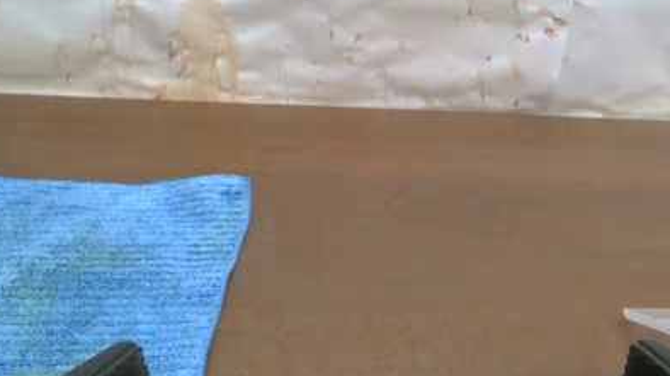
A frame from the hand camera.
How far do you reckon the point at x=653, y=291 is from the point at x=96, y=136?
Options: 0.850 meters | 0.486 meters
0.486 meters
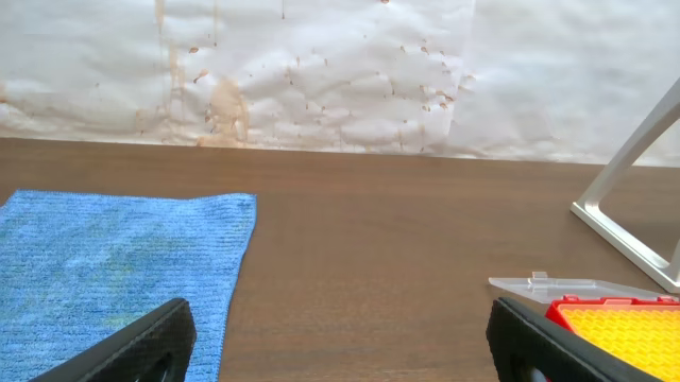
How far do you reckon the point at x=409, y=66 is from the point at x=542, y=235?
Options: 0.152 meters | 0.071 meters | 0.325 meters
0.325 meters
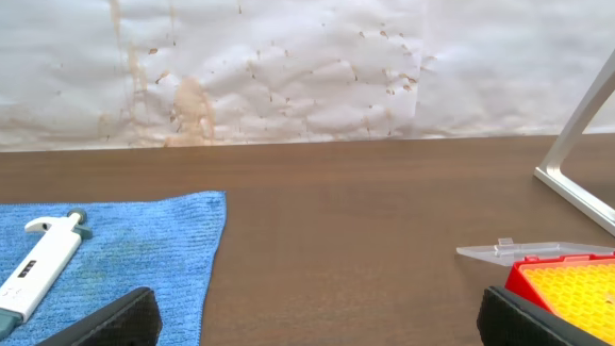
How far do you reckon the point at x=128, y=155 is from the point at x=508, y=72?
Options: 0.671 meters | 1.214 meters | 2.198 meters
0.671 meters
